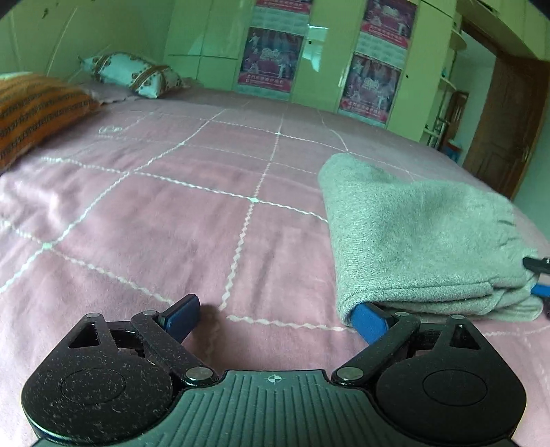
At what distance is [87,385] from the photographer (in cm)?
4.5

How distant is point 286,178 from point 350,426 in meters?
0.292

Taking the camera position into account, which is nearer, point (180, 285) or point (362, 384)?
point (362, 384)

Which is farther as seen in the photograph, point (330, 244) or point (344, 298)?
point (330, 244)

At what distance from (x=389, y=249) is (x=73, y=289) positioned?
204mm

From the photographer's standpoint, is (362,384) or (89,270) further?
(89,270)

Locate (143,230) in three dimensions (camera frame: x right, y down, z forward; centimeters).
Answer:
(-9.8, -0.4, 17.8)

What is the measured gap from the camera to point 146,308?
12.3 cm

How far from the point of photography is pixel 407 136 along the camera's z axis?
164.6cm

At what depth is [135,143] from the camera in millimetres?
331

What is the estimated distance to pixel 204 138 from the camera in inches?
15.52

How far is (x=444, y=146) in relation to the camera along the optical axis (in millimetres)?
4178

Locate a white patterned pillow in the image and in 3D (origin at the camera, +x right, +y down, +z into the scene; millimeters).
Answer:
(134, 74), at (-432, -502, 603)

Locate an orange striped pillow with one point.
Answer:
[34, 113]

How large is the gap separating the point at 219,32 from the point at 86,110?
141.1cm

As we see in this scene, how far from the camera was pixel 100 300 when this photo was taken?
0.118m

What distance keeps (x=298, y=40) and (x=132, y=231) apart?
5.667ft

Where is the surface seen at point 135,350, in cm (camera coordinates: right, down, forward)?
(-5.3, 4.4, 8.3)

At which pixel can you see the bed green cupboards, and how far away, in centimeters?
[213,41], 133.1 centimeters

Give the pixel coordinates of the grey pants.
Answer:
(422, 240)

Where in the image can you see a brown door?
(505, 130)

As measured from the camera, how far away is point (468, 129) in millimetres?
3510
